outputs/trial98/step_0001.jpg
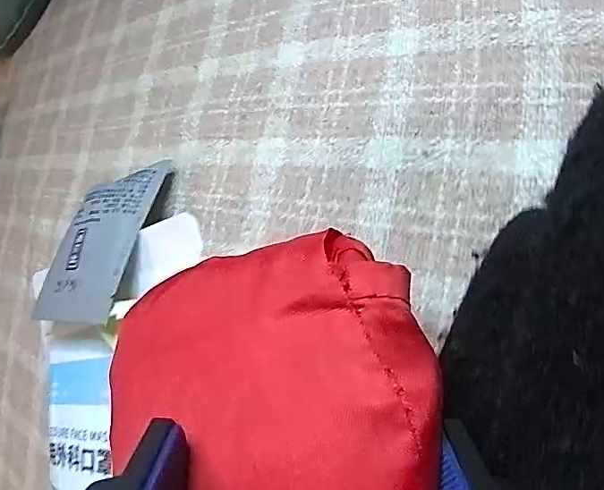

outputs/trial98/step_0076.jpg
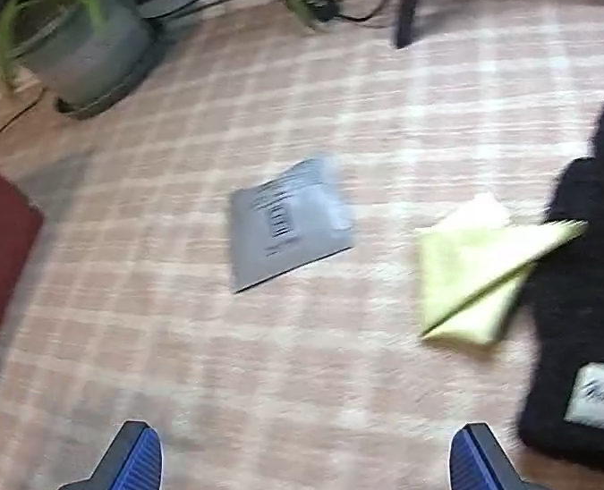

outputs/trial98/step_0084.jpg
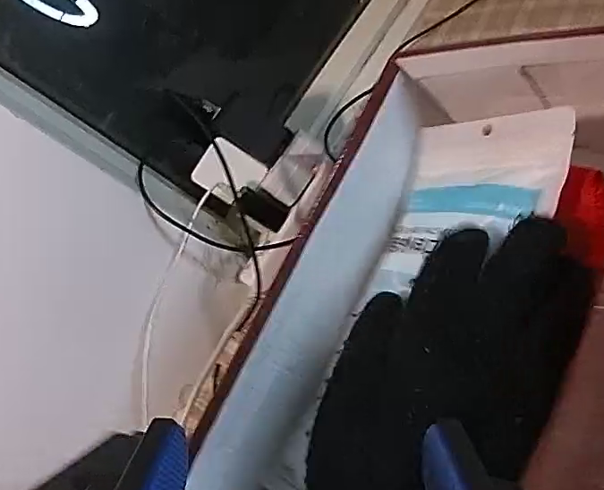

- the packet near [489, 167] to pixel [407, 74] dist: 9.4 cm
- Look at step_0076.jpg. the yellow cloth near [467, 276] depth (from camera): 24.3 cm
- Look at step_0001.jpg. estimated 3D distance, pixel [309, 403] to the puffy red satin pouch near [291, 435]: 0.7 cm
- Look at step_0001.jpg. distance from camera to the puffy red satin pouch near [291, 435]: 10.4 cm
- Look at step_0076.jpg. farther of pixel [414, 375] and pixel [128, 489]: pixel [414, 375]
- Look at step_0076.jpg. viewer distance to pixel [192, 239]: 35.8 cm
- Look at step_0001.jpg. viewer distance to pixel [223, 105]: 21.8 cm
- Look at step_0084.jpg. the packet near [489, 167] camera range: 29.2 cm
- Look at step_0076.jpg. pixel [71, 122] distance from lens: 56.9 cm
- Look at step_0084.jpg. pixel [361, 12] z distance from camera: 58.2 cm
